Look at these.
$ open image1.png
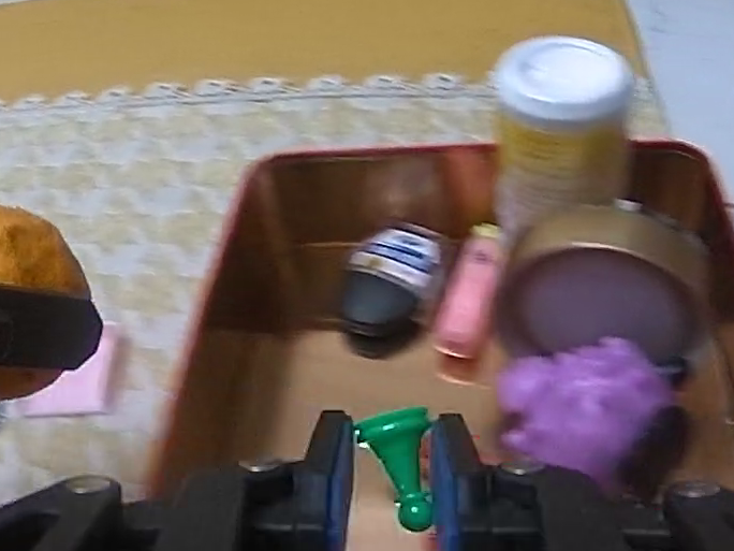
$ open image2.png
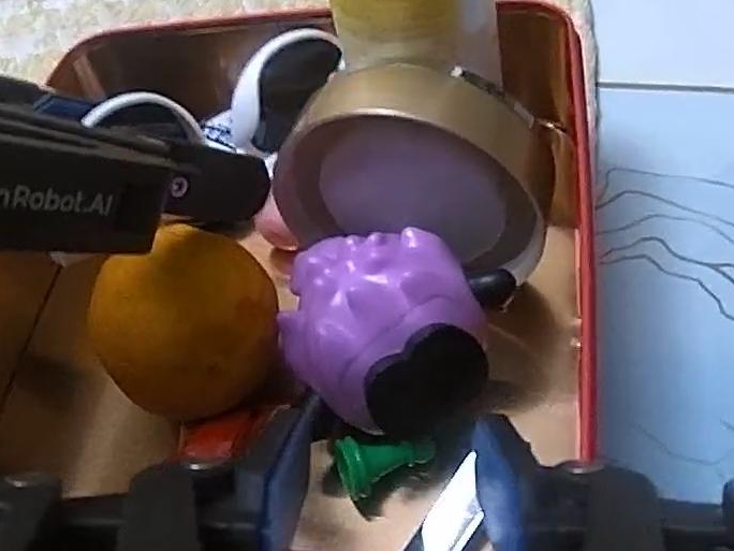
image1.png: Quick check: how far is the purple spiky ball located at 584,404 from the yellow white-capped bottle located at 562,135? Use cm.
8.2 centimetres
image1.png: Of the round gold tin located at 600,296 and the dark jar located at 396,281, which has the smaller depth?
The round gold tin
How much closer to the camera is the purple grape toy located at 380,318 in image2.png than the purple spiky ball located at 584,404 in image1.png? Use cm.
3.9 centimetres
